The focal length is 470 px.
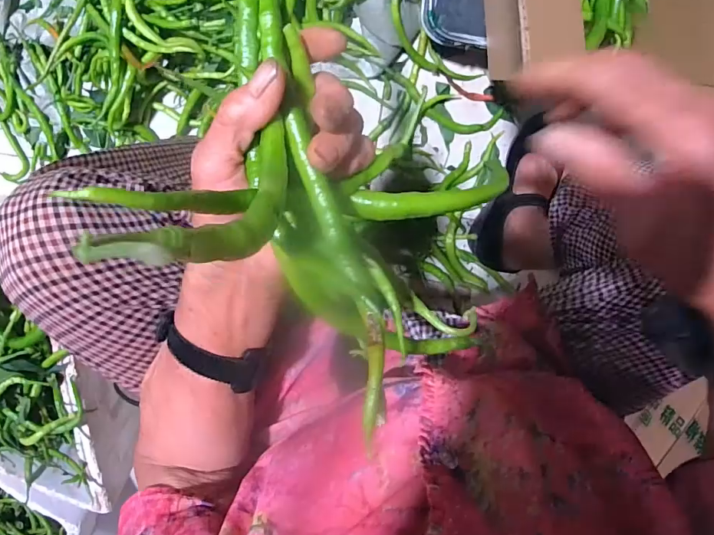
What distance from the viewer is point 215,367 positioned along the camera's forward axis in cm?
28.8

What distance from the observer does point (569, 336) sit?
1.274 ft

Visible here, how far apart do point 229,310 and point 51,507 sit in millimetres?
728

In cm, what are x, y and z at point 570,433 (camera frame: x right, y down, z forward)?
(14.6, 11.7, 28.5)

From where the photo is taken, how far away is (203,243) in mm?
143

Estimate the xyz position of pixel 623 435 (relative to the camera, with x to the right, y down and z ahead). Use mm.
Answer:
(185, 123, 277)

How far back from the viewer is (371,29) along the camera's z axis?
534mm

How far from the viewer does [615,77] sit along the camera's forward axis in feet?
0.499

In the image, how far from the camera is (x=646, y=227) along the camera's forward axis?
16.5 cm

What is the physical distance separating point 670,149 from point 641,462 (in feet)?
0.702

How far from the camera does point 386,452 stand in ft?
0.847

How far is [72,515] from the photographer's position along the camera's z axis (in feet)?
2.081

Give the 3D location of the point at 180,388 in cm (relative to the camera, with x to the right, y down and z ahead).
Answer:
(-11.5, 8.3, 29.1)

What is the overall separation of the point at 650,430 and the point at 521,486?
0.688 meters

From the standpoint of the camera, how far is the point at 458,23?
49.6cm

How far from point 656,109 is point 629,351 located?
10.98 inches

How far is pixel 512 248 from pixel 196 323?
45.0cm
